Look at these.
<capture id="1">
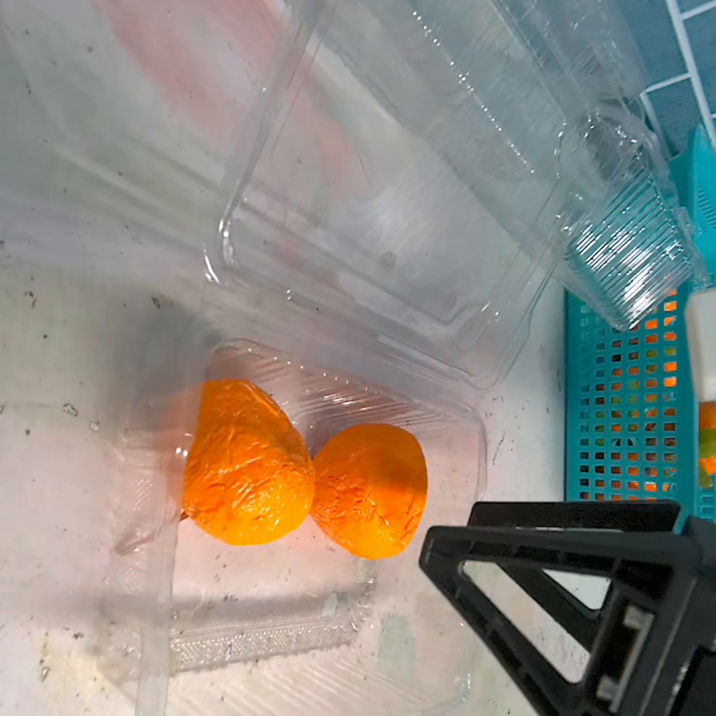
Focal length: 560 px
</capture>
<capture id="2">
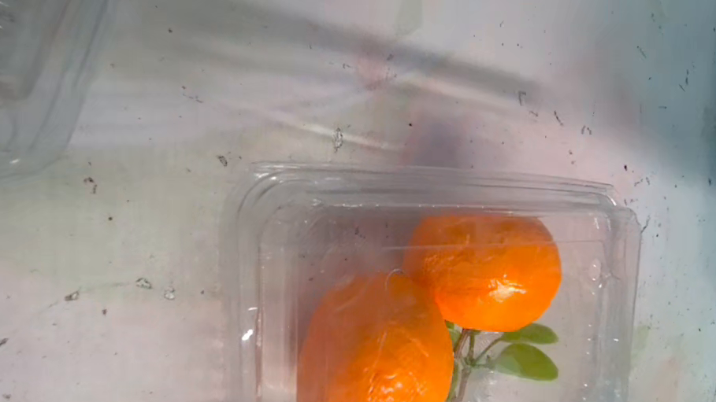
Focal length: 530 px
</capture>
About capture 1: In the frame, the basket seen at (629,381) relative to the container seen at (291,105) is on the right.
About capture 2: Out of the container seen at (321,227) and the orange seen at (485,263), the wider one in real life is the container.
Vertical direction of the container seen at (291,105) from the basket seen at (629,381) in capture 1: up
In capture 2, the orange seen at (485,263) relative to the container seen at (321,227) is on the right.
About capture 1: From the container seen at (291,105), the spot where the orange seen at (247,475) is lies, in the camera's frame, 0.6 cm to the left, 15.1 cm down and 7.2 cm back.
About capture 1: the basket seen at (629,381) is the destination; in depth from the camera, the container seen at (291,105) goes farther
